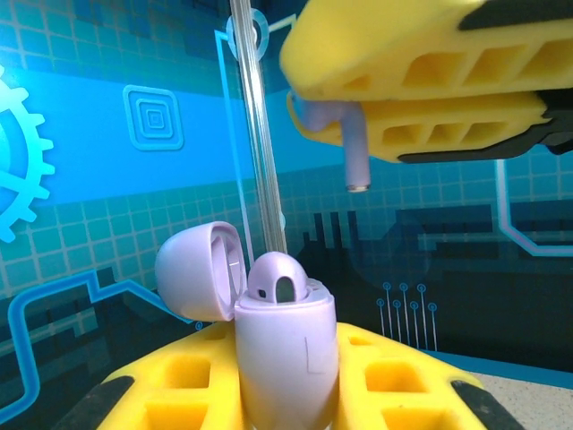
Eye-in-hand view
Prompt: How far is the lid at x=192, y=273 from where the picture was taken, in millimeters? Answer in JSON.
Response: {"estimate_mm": 83}

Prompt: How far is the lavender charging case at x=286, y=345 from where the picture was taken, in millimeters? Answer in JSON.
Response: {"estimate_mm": 72}

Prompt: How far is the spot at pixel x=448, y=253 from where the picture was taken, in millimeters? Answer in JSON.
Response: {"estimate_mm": 676}

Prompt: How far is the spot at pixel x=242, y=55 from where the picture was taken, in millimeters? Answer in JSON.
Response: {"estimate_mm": 823}

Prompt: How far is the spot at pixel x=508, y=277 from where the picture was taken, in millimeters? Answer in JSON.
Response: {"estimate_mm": 625}

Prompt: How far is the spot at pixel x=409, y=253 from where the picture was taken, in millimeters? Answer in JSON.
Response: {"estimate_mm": 718}

